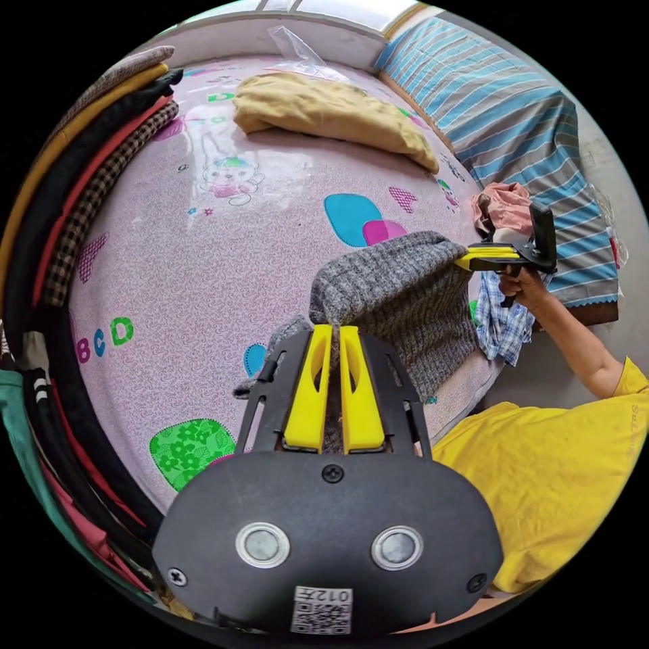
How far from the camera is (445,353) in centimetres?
32.3

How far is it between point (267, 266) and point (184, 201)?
0.582 feet

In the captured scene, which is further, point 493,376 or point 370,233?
point 493,376

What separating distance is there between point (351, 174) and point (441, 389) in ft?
1.54

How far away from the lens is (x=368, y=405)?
2.91 inches

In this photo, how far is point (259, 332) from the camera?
0.749 feet

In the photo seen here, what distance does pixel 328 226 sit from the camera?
0.28 m

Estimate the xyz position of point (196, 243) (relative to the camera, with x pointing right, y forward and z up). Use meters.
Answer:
(-0.175, 0.204, 0.116)

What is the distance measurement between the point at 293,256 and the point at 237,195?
140 millimetres

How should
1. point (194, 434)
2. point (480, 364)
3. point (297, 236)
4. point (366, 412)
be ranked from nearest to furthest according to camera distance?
1. point (366, 412)
2. point (194, 434)
3. point (297, 236)
4. point (480, 364)

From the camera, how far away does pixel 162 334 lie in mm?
184

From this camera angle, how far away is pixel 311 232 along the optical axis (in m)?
0.27

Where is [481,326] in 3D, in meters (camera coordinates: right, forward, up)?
(0.394, 0.390, 0.008)

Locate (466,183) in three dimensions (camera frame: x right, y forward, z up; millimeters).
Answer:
(609, 540, 637)

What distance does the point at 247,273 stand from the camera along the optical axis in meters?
0.23

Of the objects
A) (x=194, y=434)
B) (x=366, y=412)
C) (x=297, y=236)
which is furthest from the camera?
(x=297, y=236)

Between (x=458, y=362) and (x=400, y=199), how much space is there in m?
0.38

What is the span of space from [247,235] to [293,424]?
25.3 centimetres

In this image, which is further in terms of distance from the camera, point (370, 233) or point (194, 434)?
point (370, 233)

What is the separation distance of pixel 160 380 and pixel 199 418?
68 millimetres

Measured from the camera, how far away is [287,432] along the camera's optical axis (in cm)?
6.4

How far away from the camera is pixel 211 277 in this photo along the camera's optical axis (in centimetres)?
21.1

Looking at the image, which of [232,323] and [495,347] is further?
[495,347]
